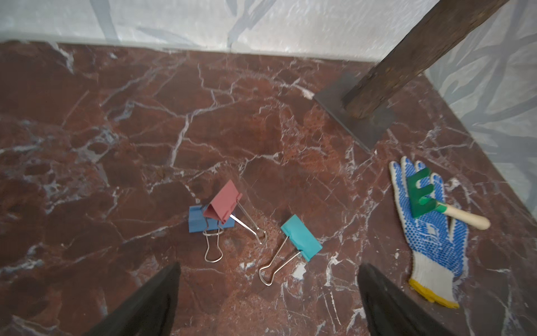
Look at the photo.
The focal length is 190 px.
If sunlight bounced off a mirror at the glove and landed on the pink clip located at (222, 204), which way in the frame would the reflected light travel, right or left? left
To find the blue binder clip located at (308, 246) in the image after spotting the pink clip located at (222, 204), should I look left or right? right
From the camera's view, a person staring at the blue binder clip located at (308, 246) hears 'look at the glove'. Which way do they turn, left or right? right
